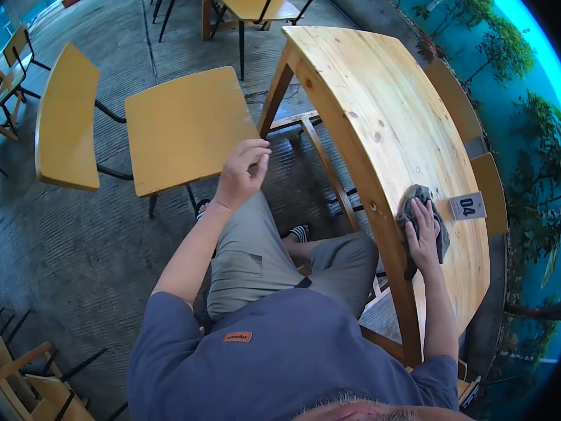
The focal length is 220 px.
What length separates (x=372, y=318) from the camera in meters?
1.200

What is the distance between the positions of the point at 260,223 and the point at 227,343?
0.353m

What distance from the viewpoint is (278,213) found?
3.641 feet

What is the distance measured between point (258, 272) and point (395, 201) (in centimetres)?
35.6

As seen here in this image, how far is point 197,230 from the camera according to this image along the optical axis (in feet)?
1.303

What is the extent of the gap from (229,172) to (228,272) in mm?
244

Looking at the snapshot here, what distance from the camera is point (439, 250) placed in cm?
41.5

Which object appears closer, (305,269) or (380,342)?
(305,269)

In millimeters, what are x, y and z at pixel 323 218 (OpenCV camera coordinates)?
(237, 42, 1169)

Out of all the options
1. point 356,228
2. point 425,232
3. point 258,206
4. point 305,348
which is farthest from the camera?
point 356,228

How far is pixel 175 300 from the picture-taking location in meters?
0.328

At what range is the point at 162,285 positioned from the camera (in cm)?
34.4

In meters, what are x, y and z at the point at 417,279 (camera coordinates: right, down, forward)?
(0.326, 0.161, 0.415)

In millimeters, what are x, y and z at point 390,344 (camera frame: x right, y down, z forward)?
(470, 551, 684)

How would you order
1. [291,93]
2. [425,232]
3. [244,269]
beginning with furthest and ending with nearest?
[291,93]
[244,269]
[425,232]

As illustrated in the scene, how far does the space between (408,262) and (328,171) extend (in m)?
0.745

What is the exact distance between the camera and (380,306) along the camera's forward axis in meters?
1.225

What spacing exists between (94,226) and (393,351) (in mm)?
1531

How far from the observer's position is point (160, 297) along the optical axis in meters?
0.326

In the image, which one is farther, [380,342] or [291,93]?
[291,93]

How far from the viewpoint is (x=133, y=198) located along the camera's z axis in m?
0.911

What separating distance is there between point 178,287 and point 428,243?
52.1 cm
